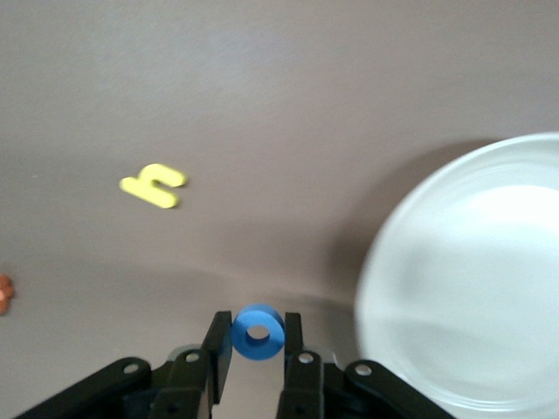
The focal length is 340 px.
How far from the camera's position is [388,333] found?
0.699 ft

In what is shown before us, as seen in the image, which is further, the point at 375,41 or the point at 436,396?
the point at 436,396

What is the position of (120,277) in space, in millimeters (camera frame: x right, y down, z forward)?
(-107, 44, 224)

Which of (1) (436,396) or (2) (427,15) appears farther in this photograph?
(1) (436,396)

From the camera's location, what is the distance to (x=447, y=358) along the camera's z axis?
22.1 cm

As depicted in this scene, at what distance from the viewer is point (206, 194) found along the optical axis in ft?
0.704

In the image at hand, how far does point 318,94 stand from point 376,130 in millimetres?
42

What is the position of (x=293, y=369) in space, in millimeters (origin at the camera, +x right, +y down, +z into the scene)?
(4, 53, 112)

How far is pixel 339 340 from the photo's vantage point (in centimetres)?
22.6

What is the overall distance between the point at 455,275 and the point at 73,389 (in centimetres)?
20.5

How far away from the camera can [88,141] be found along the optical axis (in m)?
0.211

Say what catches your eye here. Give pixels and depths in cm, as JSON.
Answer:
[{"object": "beige plate", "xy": [472, 288], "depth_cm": 21.3}]

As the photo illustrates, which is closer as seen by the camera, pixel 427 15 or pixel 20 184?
pixel 427 15

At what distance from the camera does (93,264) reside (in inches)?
8.81

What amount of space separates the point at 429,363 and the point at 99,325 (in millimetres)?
224

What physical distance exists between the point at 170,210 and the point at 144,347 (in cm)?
9.9

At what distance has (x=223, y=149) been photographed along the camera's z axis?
210mm

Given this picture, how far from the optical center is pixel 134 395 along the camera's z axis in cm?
10.3
